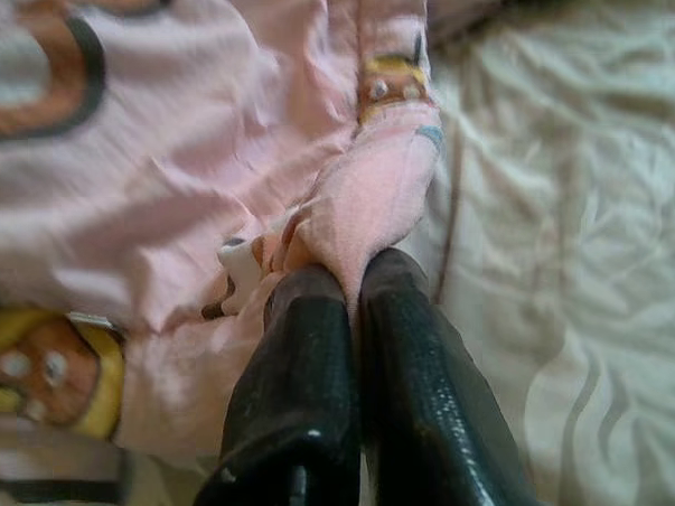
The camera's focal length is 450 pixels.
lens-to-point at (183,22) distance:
0.240m.
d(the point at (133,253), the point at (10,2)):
0.158m.
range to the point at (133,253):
0.192m.
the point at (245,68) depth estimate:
0.249m.
